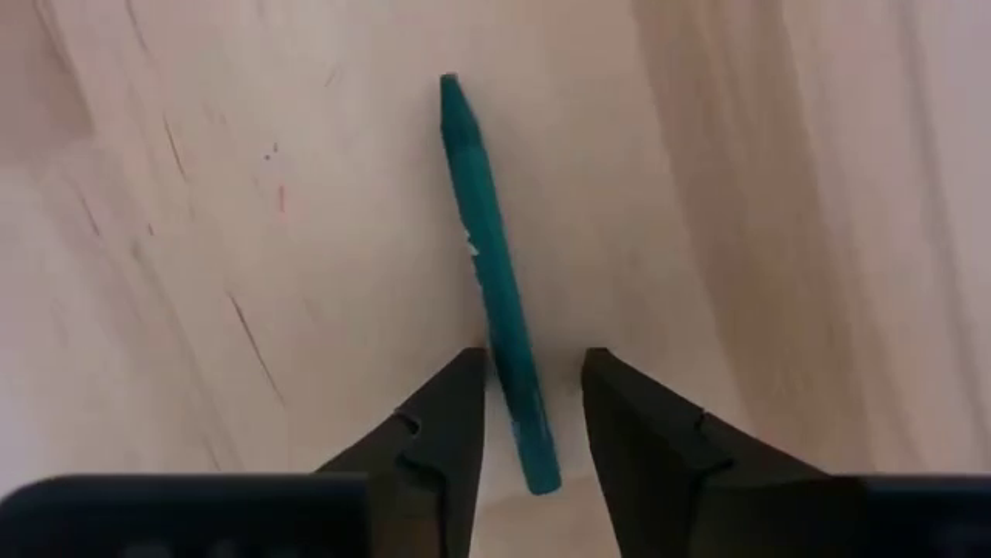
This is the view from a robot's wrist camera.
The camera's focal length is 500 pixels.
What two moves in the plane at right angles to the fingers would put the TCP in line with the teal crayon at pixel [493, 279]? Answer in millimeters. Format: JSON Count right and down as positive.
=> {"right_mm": -10, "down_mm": -19}
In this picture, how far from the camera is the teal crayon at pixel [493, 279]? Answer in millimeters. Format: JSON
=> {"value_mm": 104}
